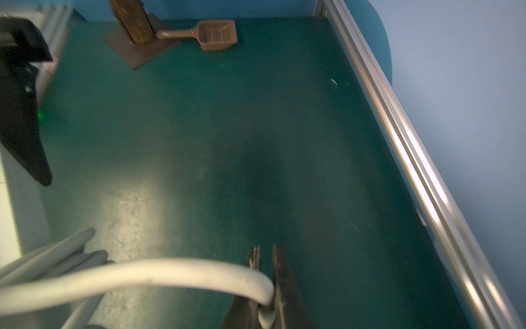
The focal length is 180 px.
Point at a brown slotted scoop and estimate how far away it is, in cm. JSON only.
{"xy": [214, 33], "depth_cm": 50.2}
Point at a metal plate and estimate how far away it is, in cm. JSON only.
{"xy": [136, 54], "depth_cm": 45.9}
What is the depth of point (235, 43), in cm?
50.3
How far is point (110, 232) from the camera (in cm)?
29.9
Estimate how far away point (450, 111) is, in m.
0.30
